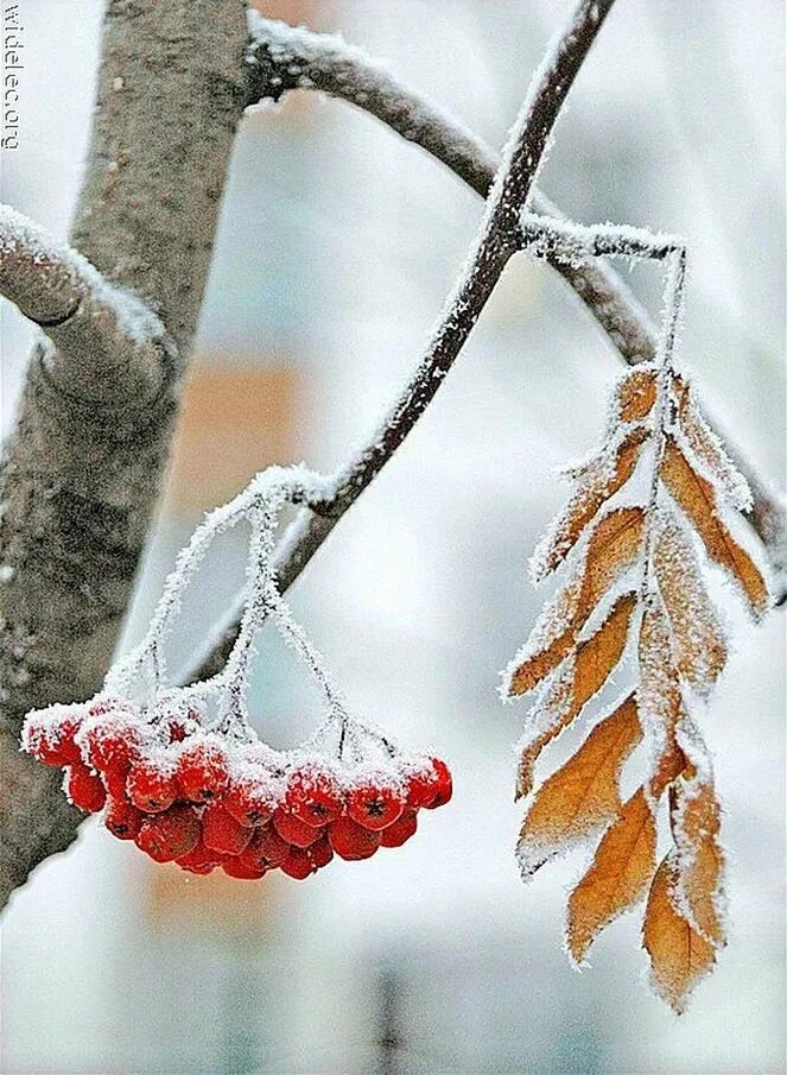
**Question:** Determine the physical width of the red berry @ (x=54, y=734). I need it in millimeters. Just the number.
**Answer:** 12

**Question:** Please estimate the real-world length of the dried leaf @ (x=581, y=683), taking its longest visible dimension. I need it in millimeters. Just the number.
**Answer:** 40

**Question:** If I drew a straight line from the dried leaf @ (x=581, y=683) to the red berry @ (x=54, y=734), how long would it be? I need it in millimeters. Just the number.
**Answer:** 103

